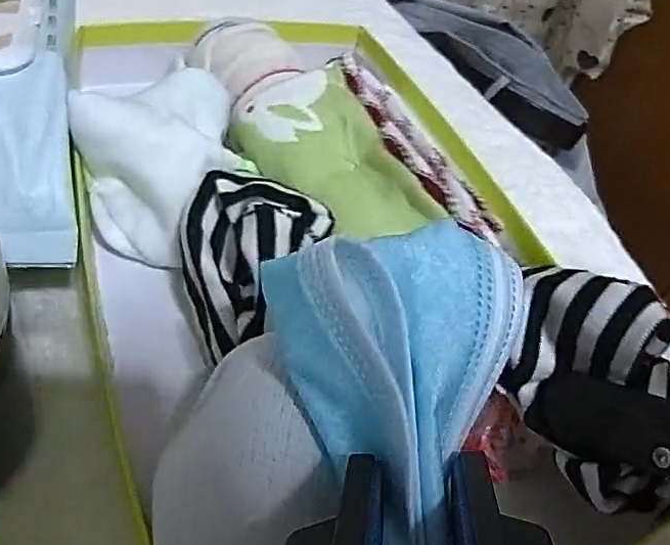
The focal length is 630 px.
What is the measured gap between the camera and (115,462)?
0.17 metres

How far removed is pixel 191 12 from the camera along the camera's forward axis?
1.214 ft

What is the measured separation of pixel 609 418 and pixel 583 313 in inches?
1.01

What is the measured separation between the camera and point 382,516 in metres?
0.10

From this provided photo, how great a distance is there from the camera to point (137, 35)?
0.917 feet

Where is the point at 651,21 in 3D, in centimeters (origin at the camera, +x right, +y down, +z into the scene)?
(50.7, -42.4, 88.9)

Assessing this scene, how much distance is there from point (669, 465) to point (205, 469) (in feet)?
0.32

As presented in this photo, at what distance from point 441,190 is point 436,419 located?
0.336 ft

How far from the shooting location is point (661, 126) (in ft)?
3.01

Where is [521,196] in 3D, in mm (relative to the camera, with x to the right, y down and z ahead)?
(91, -38, 301)

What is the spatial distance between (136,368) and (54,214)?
0.05 meters

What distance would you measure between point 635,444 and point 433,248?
0.07 meters

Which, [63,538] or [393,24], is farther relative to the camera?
[393,24]

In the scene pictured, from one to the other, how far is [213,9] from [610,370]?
34.0 centimetres

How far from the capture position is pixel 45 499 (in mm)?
153

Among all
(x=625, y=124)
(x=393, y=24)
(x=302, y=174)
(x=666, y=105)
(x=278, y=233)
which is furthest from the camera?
(x=625, y=124)

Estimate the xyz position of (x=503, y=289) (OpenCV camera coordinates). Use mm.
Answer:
(33, 3, 119)

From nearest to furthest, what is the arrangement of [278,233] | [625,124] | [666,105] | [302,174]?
[278,233], [302,174], [666,105], [625,124]

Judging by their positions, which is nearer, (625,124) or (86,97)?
(86,97)

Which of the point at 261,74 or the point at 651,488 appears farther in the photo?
the point at 261,74

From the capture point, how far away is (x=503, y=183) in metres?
0.30

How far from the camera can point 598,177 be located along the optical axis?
1.05m

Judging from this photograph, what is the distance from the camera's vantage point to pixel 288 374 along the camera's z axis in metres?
0.12
